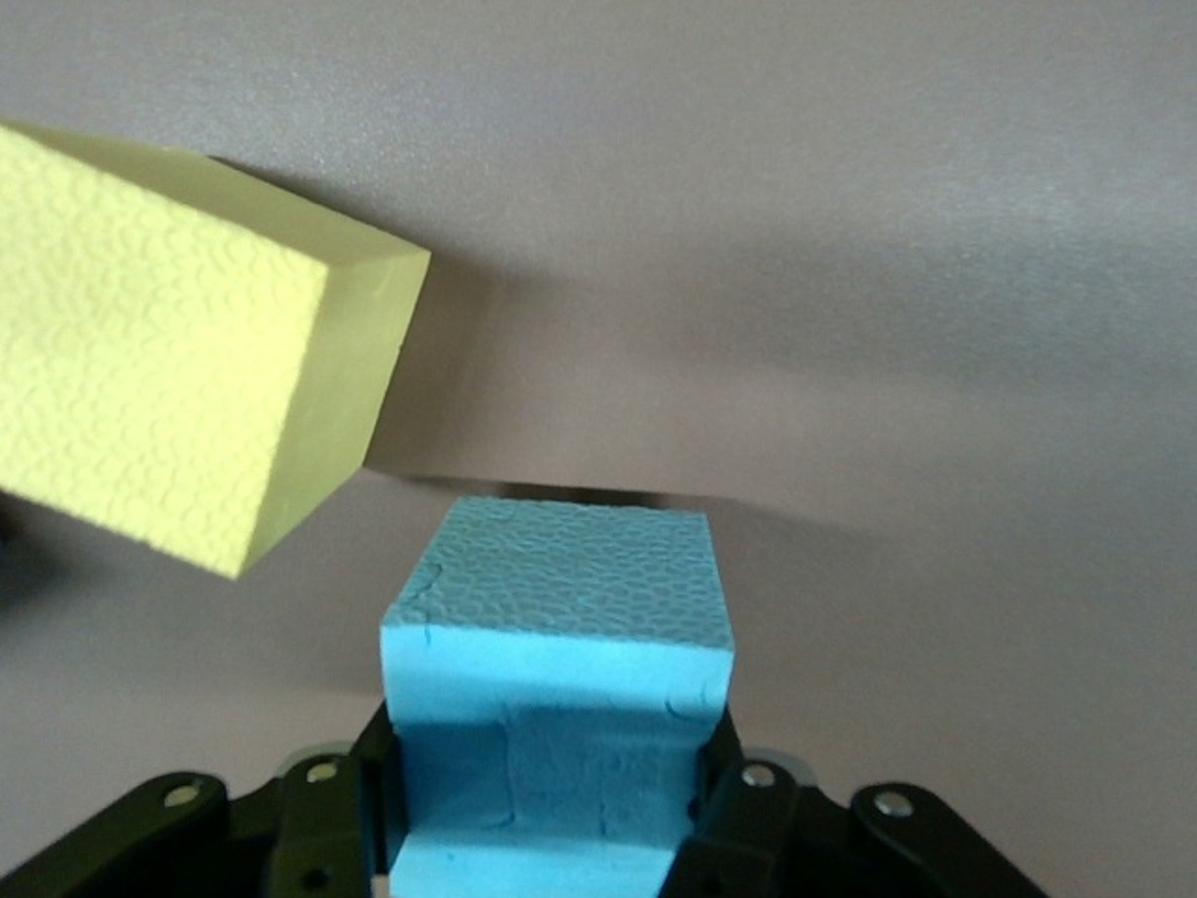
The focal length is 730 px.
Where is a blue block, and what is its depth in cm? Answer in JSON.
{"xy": [558, 631], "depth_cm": 12.2}
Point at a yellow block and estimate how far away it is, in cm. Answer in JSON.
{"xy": [206, 326], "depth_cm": 11.7}
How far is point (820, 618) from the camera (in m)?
0.198
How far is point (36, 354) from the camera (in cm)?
12.0
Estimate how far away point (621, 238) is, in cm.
17.2
